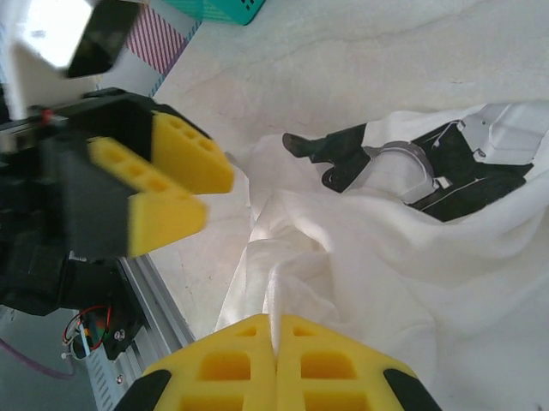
The t-shirt near column 412, row 258 or the spot at pixel column 310, row 128, which one's closer?
A) the t-shirt near column 412, row 258 B) the spot at pixel column 310, row 128
A

Straight-line distance, the spot at pixel column 355, row 201 to the t-shirt near column 412, row 258?
A) 0.05 m B) 0.03 m
A

Distance of the spot at pixel column 101, row 252 from the lens?
A) 0.23 m B) 0.11 m C) 0.16 m
C

What's the depth of the spot at pixel column 355, row 201 in this frame?
A) 0.21 m B) 0.07 m C) 0.12 m
A

distance from camera to the spot at pixel column 140, row 267?
A) 0.27 m B) 0.44 m
B

Could you estimate how far the spot at pixel column 466, row 243 is from the camera?
A) 0.13 m B) 0.27 m C) 0.19 m
C

